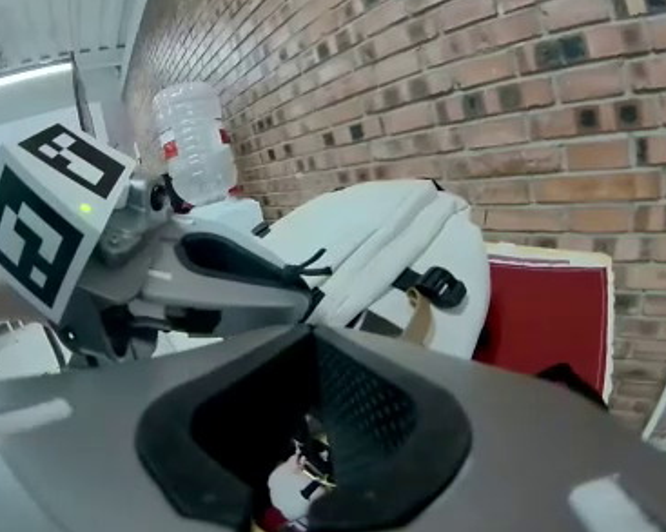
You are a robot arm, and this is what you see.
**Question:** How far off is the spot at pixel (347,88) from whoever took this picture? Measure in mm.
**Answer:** Estimated at 598 mm.

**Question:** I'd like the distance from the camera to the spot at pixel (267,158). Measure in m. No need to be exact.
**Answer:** It's about 0.97 m away.

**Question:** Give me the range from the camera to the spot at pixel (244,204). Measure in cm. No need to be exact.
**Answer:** I'd say 90 cm.

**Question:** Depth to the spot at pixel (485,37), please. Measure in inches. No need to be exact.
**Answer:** Maybe 14 in.

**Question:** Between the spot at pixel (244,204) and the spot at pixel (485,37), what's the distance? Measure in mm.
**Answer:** Just about 837 mm.

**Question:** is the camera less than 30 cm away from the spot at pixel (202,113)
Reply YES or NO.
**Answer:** NO.

